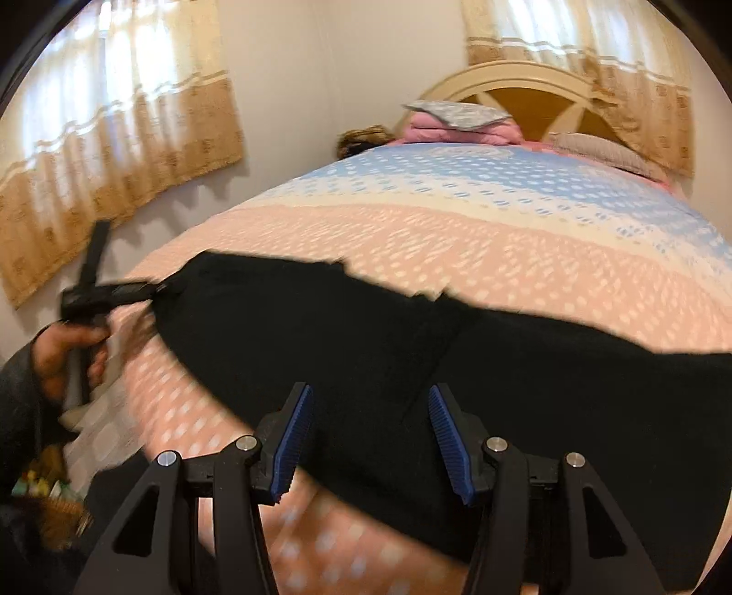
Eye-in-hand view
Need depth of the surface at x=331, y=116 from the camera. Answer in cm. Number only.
176

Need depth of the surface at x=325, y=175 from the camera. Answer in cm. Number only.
73

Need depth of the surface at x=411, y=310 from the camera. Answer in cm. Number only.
19

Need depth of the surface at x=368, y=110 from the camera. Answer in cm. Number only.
166

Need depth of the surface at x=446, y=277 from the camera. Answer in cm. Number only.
24

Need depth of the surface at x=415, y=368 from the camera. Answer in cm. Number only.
15

